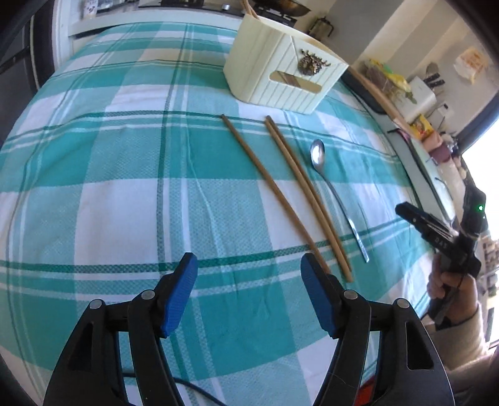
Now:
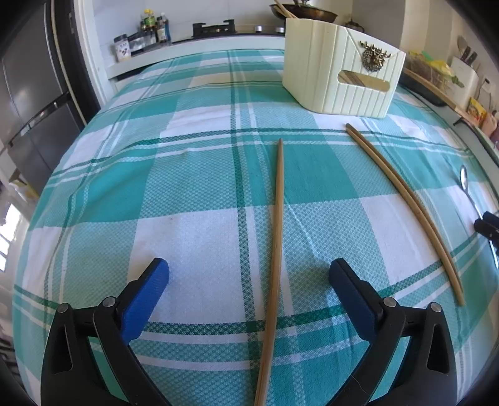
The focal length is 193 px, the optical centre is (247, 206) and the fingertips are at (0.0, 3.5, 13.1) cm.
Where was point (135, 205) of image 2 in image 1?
[81, 172]
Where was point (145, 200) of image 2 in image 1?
[89, 168]
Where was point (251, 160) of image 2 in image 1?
[174, 140]
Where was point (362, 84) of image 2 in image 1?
[296, 84]
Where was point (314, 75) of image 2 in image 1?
[248, 70]
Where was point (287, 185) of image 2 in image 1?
[198, 164]
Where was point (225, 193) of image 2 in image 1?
[150, 166]
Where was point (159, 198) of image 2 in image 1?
[100, 166]
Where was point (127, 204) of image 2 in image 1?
[74, 170]
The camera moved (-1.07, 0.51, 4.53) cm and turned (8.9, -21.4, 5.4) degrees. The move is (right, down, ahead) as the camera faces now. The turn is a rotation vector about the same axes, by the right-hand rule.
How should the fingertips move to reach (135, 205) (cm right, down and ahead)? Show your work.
Match in image 1: (81, 172)
Lens distortion: too large to triangulate
Depth ≈ 13.7 cm
Right of the camera ≈ -9.1 cm
Down from the camera ≈ -0.1 cm
Offset = (right, down, depth) - fingertips = (-9.1, -0.1, 13.7) - (0.0, 3.5, 13.1) = (-9.1, -3.6, 0.6) cm
Would the fingertips close on that exact spot? no
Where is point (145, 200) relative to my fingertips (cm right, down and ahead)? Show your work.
Match in image 1: (89, 168)
Lens distortion: too large to triangulate
Depth ≈ 13.9 cm
Right of the camera ≈ -8.2 cm
Down from the camera ≈ -0.5 cm
Offset = (right, down, depth) - fingertips = (-8.2, -0.5, 13.9) - (0.0, 3.5, 13.1) = (-8.2, -4.0, 0.8) cm
Would the fingertips close on that exact spot? no
